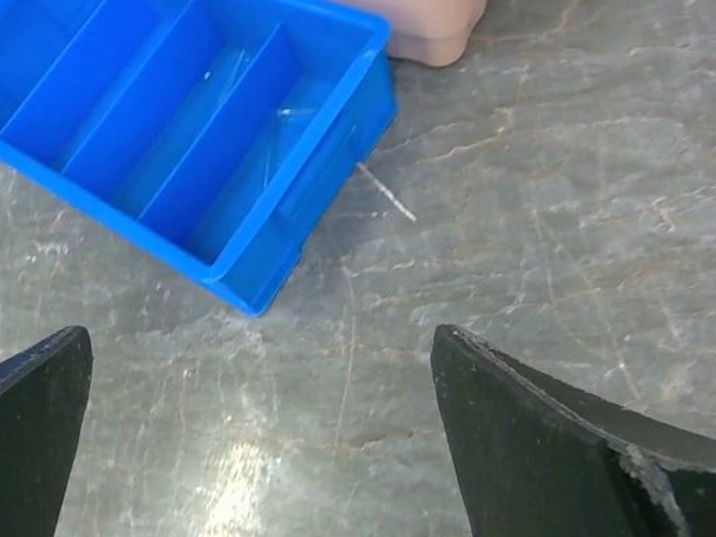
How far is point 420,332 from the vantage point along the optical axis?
387 millimetres

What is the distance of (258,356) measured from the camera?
0.398 metres

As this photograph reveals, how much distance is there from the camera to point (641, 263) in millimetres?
381

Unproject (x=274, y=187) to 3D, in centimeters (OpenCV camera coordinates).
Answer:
(-4.9, -4.7, 34.5)

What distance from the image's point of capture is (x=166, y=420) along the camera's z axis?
392 mm

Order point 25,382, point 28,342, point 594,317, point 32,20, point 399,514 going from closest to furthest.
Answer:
point 25,382 → point 399,514 → point 594,317 → point 28,342 → point 32,20

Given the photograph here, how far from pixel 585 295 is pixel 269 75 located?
0.852 ft

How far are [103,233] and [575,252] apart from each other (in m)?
0.343

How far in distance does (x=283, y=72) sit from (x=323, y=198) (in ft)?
0.356

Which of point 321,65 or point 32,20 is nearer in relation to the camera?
point 321,65

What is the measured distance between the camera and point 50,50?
52.3 cm

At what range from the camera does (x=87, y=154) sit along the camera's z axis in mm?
419

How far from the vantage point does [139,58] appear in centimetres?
51.0

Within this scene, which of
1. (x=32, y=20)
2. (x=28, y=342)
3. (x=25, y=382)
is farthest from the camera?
(x=32, y=20)

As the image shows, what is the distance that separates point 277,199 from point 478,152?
158 millimetres

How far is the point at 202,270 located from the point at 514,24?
0.983 ft

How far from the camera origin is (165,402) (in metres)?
0.396

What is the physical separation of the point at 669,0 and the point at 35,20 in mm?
504

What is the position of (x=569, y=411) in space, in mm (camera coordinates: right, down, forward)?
(31, 21, 95)

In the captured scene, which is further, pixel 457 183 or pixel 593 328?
pixel 457 183

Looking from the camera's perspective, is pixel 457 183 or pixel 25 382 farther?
pixel 457 183

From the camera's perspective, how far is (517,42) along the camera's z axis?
0.454m

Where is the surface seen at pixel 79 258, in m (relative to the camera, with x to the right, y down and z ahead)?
(-0.223, -0.008, 0.452)
